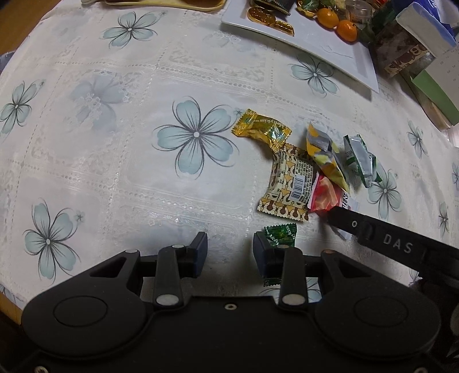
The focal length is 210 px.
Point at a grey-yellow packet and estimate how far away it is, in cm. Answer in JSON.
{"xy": [326, 155], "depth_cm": 19.5}
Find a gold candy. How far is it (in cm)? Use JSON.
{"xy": [261, 128], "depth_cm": 19.0}
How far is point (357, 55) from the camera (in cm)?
26.9
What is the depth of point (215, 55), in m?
0.215
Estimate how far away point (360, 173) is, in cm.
20.6
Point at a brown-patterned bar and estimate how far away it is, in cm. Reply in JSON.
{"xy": [289, 183], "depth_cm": 18.8}
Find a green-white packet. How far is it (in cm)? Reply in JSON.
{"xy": [359, 159], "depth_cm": 20.4}
